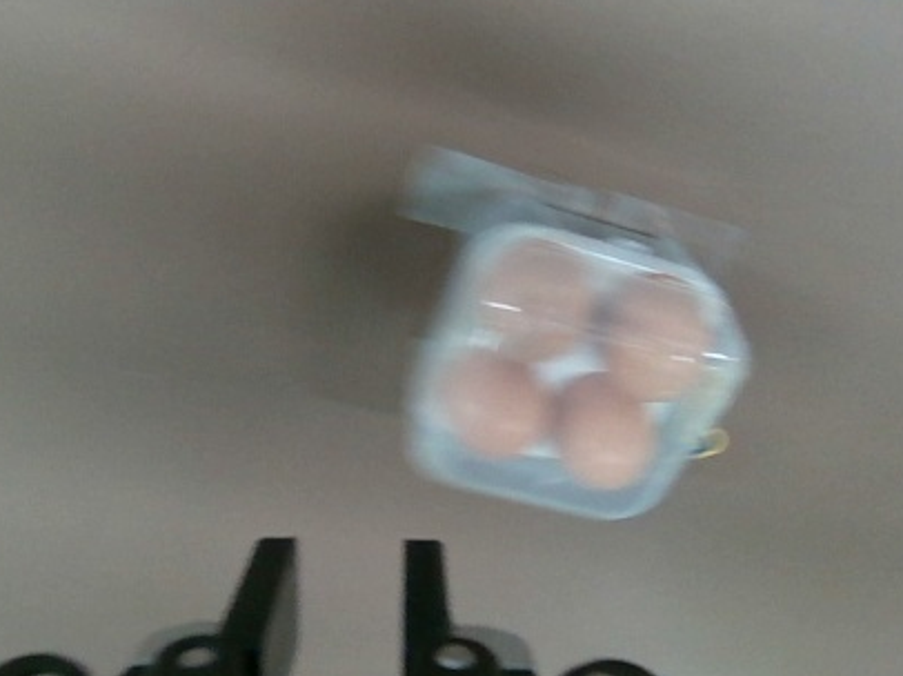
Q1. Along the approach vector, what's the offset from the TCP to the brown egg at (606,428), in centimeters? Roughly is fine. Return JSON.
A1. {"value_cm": 16}

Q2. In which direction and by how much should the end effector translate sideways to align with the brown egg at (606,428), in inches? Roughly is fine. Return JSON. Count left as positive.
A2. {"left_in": -3}

